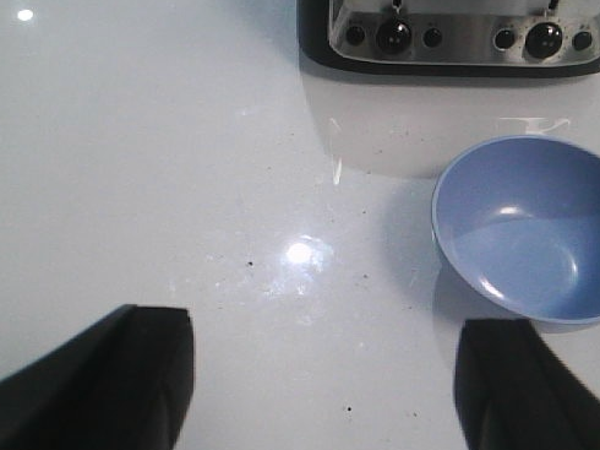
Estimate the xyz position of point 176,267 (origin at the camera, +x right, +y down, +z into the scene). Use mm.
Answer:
(-82, 29, 409)

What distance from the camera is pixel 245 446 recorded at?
343mm

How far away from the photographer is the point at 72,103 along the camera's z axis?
50.0 centimetres

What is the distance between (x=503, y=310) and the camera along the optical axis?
335 mm

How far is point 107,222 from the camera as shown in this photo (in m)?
0.432

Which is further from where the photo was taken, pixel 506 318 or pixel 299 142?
pixel 299 142

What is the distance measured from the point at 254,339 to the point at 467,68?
27.1 cm

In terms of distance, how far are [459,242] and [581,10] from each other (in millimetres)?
198

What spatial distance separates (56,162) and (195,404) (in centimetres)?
22.2

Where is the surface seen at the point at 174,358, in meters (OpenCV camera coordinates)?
(-0.020, 0.022, 0.100)

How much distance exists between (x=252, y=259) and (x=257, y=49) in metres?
0.213

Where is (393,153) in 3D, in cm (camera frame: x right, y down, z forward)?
(7.2, -5.5, 45.7)

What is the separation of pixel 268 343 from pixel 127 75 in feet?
0.902

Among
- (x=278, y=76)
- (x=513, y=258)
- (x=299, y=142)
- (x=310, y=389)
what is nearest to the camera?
(x=310, y=389)

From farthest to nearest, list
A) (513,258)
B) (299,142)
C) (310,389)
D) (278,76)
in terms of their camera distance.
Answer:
(278,76) > (299,142) > (513,258) > (310,389)

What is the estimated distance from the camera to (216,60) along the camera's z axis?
52.2 centimetres

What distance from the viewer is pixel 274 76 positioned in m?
0.509

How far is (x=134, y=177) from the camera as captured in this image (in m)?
0.455

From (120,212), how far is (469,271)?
0.247 meters

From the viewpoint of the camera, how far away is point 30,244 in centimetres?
42.6

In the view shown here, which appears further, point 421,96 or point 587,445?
point 421,96

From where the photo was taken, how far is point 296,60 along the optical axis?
0.519m

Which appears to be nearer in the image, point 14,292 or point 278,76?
point 14,292
